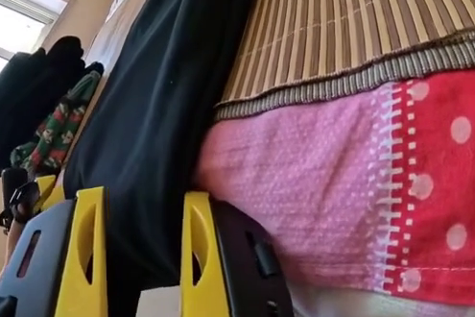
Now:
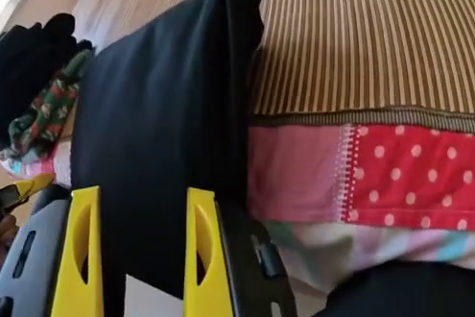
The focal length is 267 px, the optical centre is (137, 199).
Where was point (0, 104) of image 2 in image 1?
[3, 130]
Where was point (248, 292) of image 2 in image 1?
on the gripper
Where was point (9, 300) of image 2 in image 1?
on the gripper
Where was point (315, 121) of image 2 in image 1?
[324, 92]
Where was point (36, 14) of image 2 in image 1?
hidden
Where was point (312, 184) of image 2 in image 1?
[327, 213]
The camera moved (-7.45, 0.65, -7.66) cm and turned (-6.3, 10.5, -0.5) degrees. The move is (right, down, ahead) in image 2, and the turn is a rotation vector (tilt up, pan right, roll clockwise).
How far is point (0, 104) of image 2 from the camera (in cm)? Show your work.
Same point in image 1: (3, 130)
Lens distortion: too large to triangulate
Depth by eye ≈ 51.7 cm
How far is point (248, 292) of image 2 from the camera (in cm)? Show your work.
Same point in image 1: it moves with the camera, so can't triangulate
Depth by eye ≈ 7.2 cm
